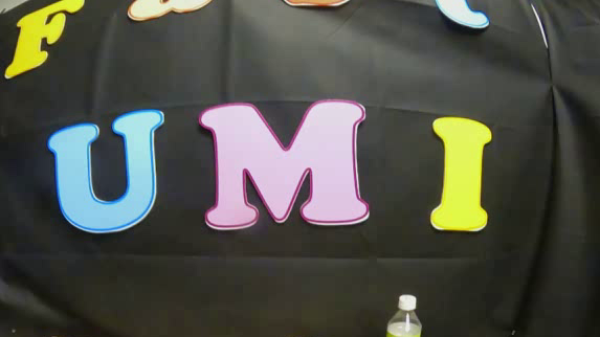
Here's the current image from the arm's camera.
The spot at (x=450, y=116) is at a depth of 82.8 cm.
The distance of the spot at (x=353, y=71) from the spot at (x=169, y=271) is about 72.3 cm.
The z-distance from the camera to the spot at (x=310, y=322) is 75.5 cm.
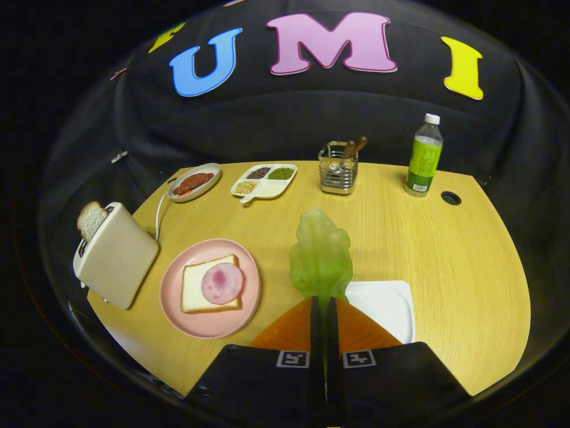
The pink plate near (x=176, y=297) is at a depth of 28.6 cm.
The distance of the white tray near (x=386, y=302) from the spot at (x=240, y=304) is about 21.1 cm.
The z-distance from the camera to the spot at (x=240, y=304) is 25.6 cm.
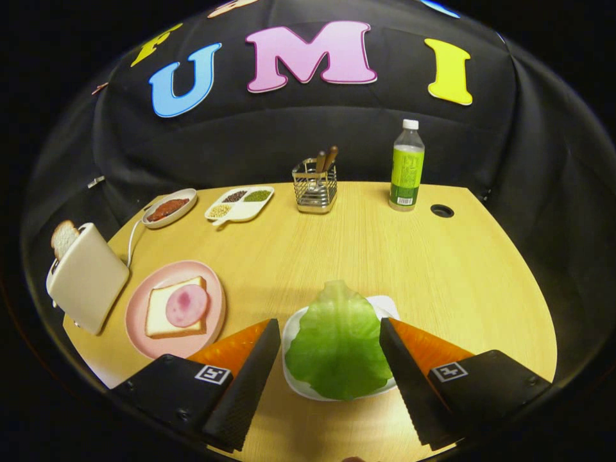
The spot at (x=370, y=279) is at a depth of 28.8 cm.
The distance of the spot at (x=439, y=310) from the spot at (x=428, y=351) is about 18.0 cm.
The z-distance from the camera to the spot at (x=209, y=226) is 48.1 cm.
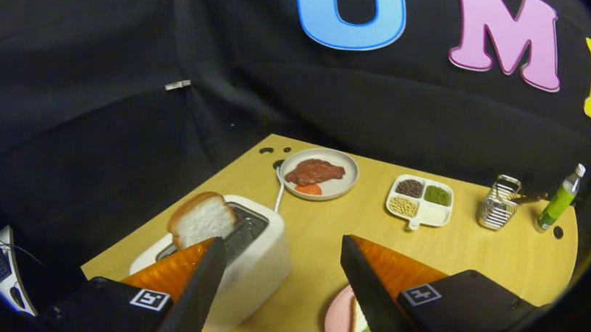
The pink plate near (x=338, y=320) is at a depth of 28.6 cm.
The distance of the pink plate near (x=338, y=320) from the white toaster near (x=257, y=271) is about 16.9 cm.
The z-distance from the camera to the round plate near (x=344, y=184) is 59.9 cm.
